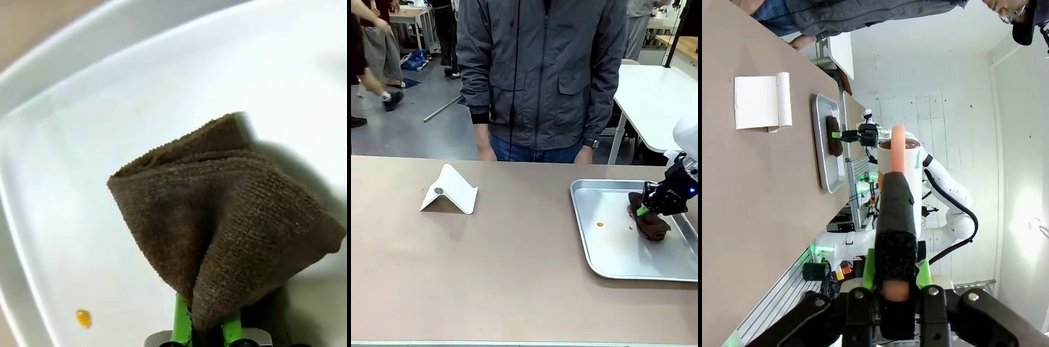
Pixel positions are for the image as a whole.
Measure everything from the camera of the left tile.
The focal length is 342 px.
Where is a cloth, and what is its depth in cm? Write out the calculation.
Pixel: (222, 221)
Endpoints: (174, 289), (338, 222)
Size in pixels = sqrt((338 - 174)^2 + (289 - 222)^2) = 177 px
Actual size ≈ 6.5 cm
Distance = focal length * actual size / size in pixels = 342 * 6.5 / 177 = 12.6 cm
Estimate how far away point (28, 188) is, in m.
0.220
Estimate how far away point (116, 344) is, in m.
0.223
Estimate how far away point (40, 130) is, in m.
0.200
